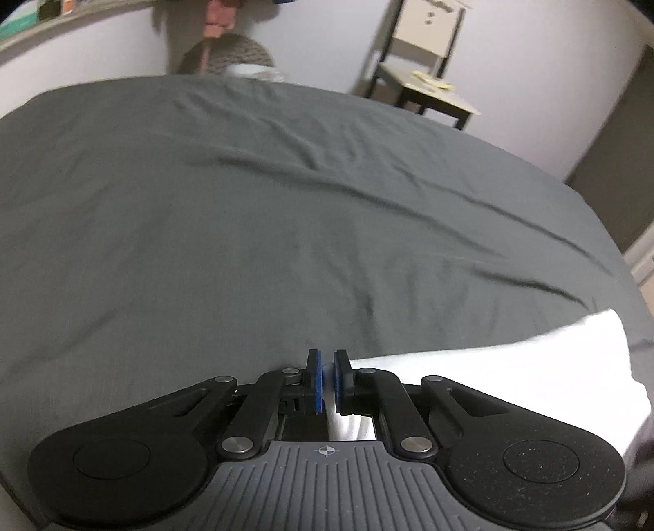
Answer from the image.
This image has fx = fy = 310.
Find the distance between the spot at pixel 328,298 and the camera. 22.9 cm
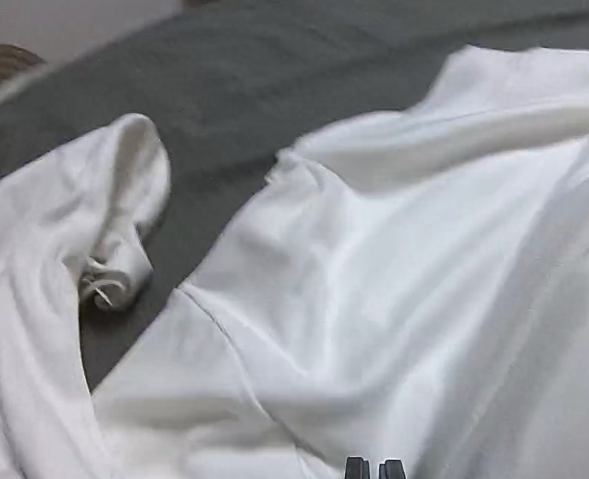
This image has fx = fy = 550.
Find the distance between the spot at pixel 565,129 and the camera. 23.2 cm
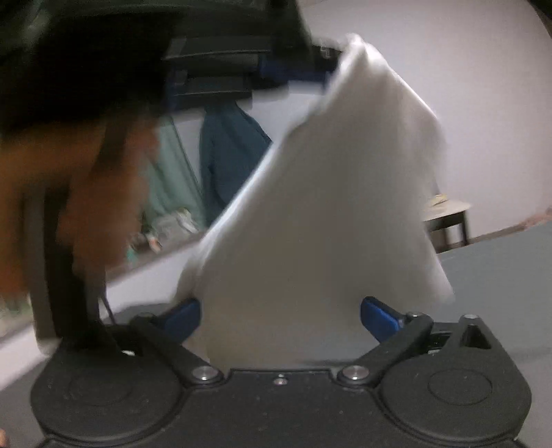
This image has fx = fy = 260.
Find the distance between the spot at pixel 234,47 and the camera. 9.3 cm
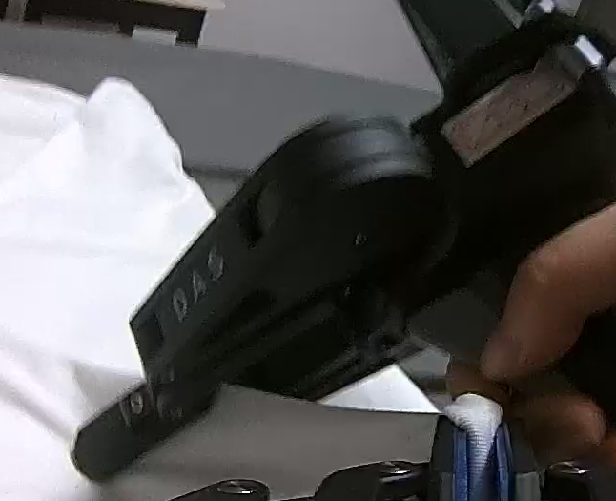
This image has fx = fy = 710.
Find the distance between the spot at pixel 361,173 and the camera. 13.8 cm
